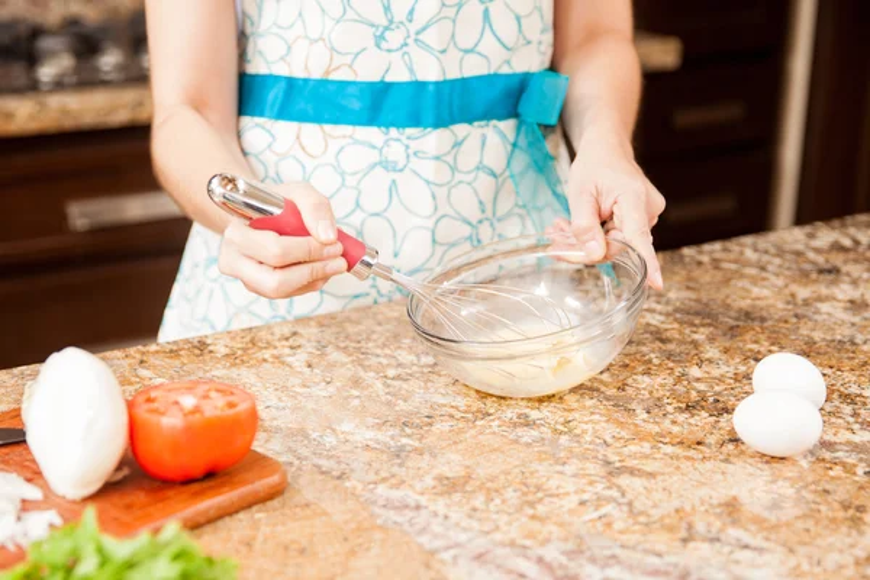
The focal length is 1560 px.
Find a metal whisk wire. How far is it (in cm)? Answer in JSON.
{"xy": [364, 264], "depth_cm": 107.6}
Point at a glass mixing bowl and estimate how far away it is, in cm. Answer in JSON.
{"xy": [544, 345], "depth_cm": 101.2}
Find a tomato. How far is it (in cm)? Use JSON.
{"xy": [190, 428], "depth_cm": 90.3}
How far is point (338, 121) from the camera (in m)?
1.281
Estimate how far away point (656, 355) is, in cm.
112.7
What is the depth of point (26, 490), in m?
0.915
